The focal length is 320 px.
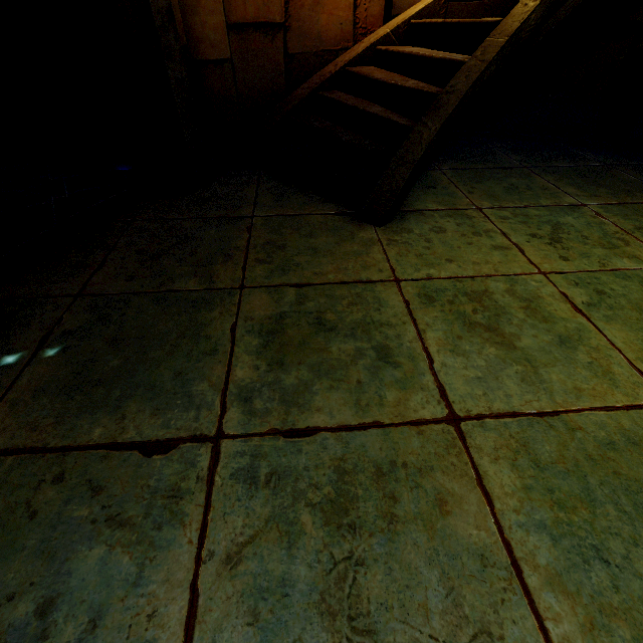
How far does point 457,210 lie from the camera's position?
10.5ft

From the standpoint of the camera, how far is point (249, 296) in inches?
87.3

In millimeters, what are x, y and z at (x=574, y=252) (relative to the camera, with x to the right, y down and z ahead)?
(2071, -564, 2635)

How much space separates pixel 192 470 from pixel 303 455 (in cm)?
48

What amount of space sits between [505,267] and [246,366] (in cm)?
207

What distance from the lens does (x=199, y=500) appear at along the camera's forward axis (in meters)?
1.29

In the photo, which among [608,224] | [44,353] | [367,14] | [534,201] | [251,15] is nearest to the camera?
[44,353]

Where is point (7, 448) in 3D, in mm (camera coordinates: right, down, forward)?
(-1409, 570, 1442)

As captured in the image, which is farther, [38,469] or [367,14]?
[367,14]

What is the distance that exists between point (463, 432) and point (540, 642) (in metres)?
0.69

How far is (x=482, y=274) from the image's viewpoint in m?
2.41

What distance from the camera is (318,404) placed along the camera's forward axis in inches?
63.4

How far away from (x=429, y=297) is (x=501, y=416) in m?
0.91

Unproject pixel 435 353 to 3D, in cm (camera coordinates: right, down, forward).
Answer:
(66, 18, 185)

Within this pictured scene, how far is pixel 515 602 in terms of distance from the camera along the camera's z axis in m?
1.07

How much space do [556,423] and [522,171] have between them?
3670mm

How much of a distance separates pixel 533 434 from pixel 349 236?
1.98 metres

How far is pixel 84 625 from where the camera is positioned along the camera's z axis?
3.37ft

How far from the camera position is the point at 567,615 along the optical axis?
105cm

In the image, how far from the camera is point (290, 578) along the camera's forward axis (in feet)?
3.66

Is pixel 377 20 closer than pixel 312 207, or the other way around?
pixel 312 207

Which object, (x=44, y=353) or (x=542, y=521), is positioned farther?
(x=44, y=353)

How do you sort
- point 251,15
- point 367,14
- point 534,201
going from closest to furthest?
point 534,201 < point 251,15 < point 367,14
